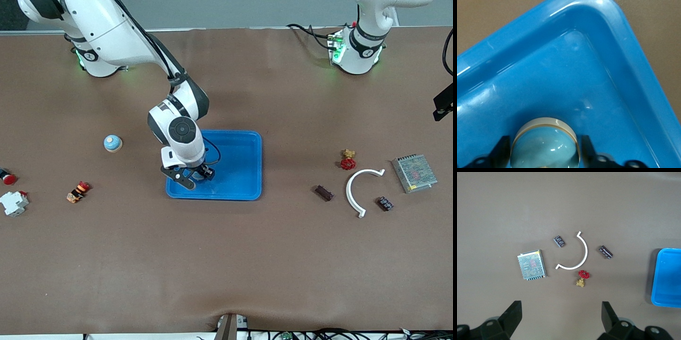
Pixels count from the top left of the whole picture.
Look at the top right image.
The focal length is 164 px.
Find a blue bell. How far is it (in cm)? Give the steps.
Location: (545, 149)
Opposite edges: (511, 149), (580, 149)
Size in the image = 580 - 511 = 69 px
Physical size ≈ 5.8 cm
Depth = focal length * physical size / size in the image = 164 * 5.8 / 69 = 13.8 cm
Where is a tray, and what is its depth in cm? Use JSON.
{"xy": [597, 30], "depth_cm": 13.1}
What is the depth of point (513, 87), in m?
0.152
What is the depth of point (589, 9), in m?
0.117
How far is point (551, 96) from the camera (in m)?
0.154
